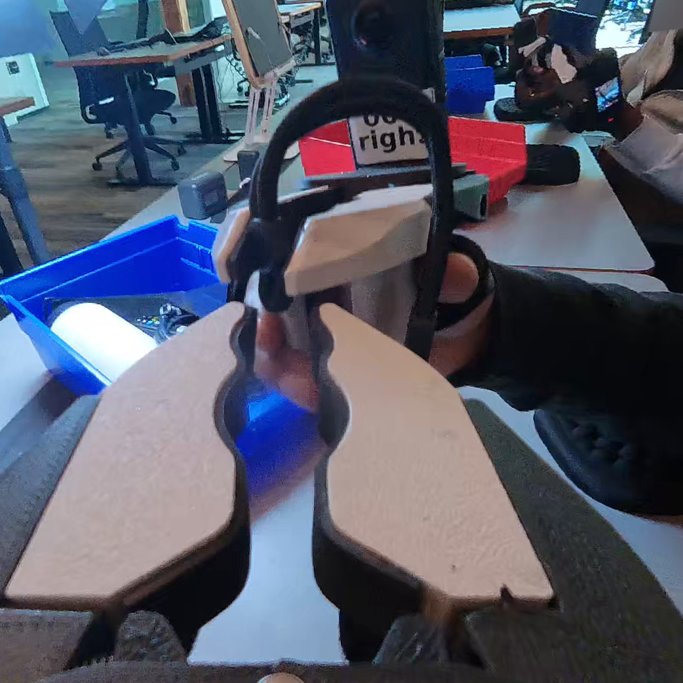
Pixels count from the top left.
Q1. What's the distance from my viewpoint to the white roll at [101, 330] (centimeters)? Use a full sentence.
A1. In this image, the depth of the white roll at [101, 330] is roughly 45.1cm.

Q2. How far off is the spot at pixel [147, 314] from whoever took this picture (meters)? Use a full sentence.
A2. The z-distance from the camera to the spot at pixel [147, 314] is 0.546m.

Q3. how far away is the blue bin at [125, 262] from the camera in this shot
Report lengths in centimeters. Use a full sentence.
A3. The blue bin at [125, 262] lies at roughly 56.5cm from the camera.

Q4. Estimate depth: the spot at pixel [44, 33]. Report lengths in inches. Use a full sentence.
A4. The camera is separated from the spot at pixel [44, 33] by 22.9in.

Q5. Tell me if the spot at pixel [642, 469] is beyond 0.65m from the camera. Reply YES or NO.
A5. NO

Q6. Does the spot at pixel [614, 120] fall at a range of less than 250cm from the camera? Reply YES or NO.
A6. YES

